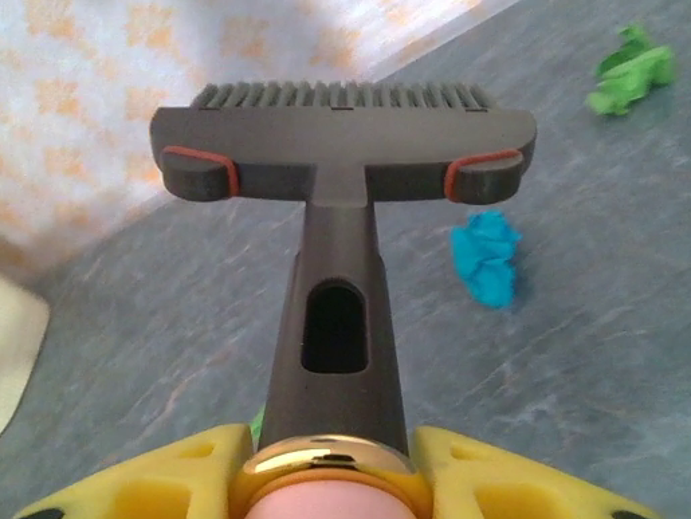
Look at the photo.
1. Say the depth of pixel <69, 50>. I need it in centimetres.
It's 53.1 cm away.
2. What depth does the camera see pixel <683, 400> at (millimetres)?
I'd say 264 mm.
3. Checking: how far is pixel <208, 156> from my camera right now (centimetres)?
17.2 cm from the camera.
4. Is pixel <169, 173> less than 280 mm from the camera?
Yep.
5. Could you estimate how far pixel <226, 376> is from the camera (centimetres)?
Around 44.1 cm.
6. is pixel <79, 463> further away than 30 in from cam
Nope.
